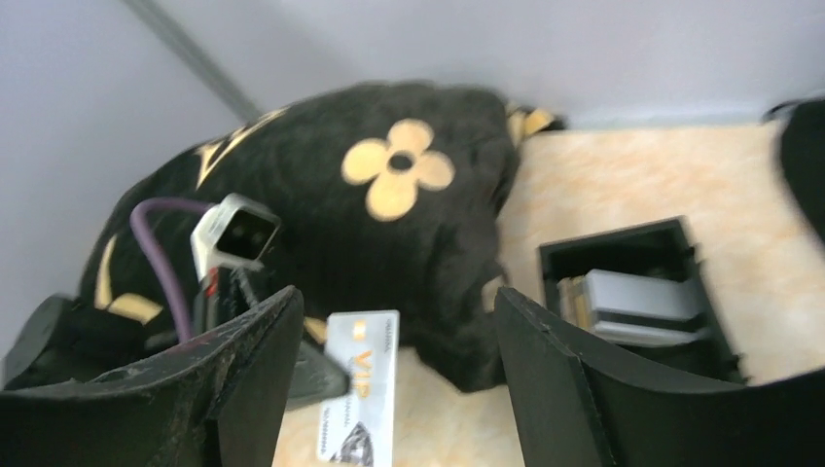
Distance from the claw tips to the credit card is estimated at 0.112 metres.
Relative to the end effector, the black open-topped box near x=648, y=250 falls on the right.
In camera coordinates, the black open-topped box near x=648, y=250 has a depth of 0.360 metres.
